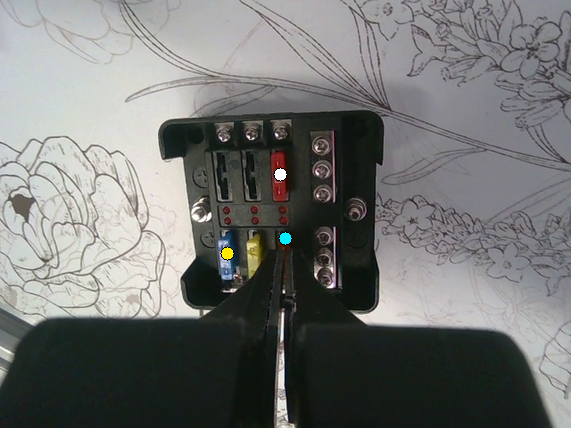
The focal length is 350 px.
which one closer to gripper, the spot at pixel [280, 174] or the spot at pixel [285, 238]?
spot at pixel [285, 238]
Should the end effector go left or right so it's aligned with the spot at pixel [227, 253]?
left
